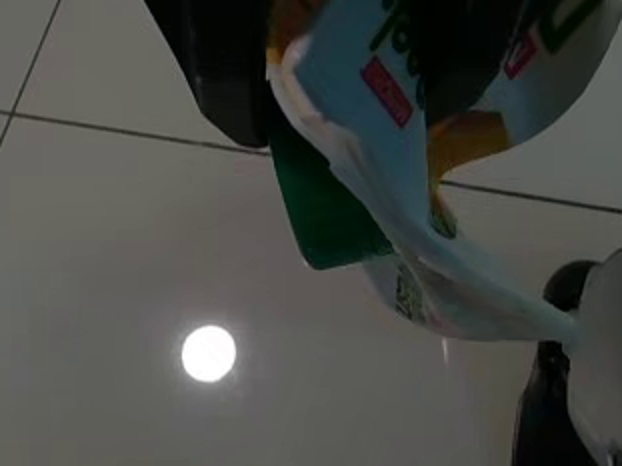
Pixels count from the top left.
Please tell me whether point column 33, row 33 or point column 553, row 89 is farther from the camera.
I think point column 33, row 33.
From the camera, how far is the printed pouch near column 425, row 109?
Roughly 87 mm.
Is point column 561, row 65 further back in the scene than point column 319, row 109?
yes
